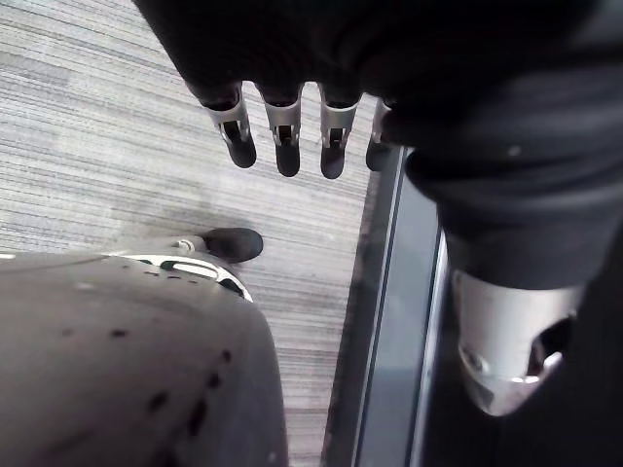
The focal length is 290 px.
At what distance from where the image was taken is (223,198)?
0.565 metres

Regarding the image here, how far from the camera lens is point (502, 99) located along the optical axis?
0.052m

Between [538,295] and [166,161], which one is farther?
[166,161]

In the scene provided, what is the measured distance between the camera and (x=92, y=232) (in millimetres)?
508

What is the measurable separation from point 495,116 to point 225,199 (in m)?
0.558

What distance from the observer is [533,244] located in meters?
0.065

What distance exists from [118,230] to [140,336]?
51.4cm

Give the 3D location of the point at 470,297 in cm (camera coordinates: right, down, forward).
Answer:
(4.2, 1.5, 8.4)

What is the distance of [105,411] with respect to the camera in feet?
0.232

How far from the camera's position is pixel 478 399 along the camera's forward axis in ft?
0.317

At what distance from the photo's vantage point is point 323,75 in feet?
0.288

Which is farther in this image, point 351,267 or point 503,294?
point 351,267

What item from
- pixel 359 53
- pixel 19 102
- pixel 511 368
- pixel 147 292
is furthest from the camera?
pixel 19 102

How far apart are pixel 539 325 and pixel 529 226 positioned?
32 mm

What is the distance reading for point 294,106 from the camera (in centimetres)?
13.3

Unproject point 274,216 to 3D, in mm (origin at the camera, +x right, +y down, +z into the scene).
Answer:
(-93, -53, 591)

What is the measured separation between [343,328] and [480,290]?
579 mm

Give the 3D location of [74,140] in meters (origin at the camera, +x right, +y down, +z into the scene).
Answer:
(-0.415, -0.172, 0.499)

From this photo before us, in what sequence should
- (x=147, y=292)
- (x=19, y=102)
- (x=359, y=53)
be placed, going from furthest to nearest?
1. (x=19, y=102)
2. (x=147, y=292)
3. (x=359, y=53)

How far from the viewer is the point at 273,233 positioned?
0.590m

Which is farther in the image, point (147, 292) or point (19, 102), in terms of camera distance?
point (19, 102)

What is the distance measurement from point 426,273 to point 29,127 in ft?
2.356

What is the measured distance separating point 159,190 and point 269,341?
47.4 centimetres
